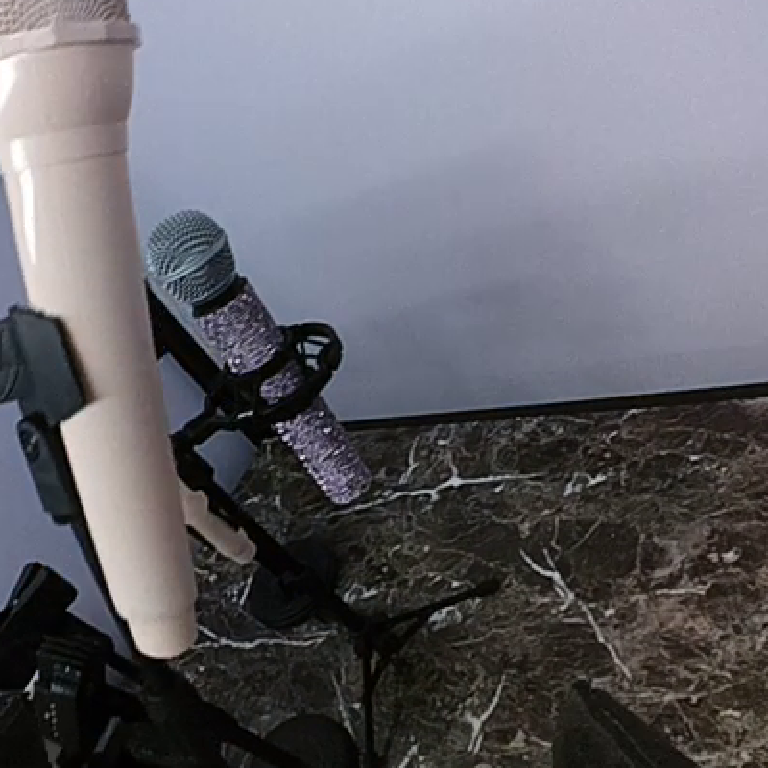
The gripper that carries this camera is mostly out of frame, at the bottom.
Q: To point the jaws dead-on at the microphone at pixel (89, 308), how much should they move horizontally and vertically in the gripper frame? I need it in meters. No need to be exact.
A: 0.06 to the left / 0.04 up
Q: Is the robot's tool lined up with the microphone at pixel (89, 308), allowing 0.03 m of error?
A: no
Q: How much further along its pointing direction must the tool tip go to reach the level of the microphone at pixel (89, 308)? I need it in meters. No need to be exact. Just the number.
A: 0.10
